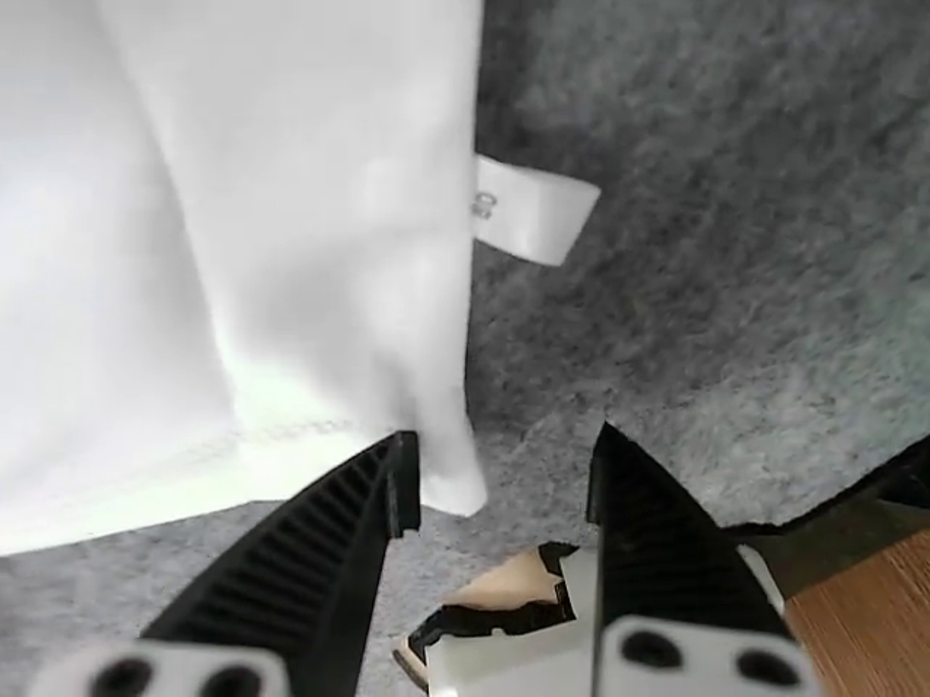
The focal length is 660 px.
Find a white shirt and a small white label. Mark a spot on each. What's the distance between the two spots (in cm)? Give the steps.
White shirt: at (262, 218), depth ~ 10.4 cm
Small white label: at (531, 209), depth ~ 10.6 cm
Difference across the image ~ 4.3 cm
Depth difference = 10.6 - 10.4 = 0.2 cm
Straight-line distance = sqrt(difference across the image**2 + depth difference**2) = sqrt(4.3**2 + 0.2**2) = 4.3 cm
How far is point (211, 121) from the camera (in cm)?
9.4
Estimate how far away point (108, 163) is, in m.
0.096
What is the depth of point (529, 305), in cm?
12.2
